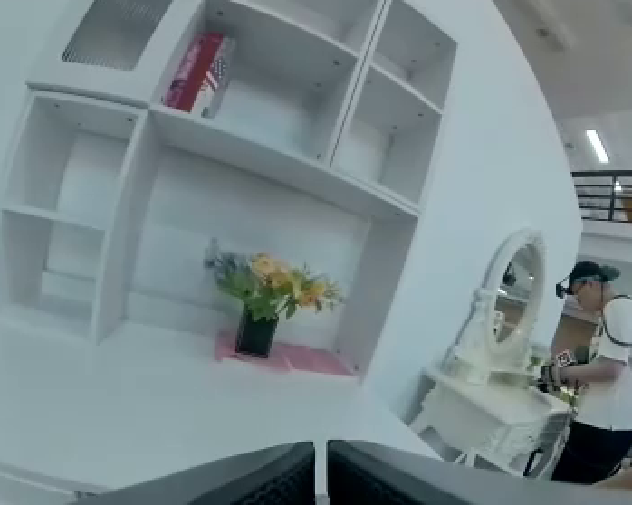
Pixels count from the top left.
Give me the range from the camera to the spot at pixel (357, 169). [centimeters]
93.5 cm

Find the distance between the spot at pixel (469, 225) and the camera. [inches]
46.1 in

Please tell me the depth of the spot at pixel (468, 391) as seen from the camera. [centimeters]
95.2 cm

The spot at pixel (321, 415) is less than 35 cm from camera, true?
No

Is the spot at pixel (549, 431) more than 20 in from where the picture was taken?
Yes

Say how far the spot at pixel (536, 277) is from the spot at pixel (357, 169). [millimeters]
1341 mm

